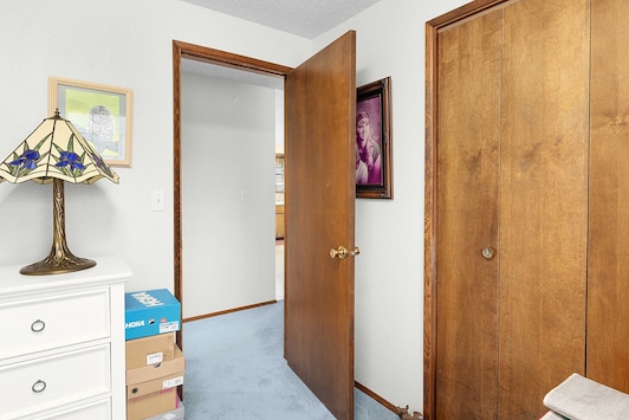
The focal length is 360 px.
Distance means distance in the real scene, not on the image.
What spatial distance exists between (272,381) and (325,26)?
94.2 inches

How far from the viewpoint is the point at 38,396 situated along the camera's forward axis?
4.40 feet

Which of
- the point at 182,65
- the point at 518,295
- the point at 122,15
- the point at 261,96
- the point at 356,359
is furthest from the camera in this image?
the point at 261,96

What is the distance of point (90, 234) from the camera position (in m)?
1.82

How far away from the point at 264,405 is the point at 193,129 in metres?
2.40

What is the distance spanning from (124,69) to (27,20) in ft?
1.43

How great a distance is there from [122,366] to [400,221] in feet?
4.92

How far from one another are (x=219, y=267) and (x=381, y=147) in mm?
2184

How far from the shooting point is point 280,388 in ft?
7.63

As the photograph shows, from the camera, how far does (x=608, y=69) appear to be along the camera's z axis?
1.26 m

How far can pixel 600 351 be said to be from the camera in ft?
4.31

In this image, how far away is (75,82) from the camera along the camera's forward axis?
1729mm

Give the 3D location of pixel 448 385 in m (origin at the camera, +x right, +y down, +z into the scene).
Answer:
(0.67, 0.87, 1.84)

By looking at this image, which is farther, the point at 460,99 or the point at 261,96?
the point at 261,96

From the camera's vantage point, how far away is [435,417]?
1.91m

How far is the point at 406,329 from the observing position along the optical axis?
6.64ft

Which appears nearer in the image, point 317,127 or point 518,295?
point 518,295

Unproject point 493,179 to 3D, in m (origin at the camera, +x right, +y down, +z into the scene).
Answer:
(0.79, -0.14, 1.60)

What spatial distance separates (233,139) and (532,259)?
2865 millimetres

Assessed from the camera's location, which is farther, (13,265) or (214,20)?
(214,20)

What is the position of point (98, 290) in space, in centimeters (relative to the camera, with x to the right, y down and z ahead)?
(-86, 32, 142)

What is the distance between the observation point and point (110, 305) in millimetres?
1440

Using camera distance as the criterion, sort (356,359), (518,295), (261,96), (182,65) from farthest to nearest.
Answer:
(261,96)
(182,65)
(356,359)
(518,295)
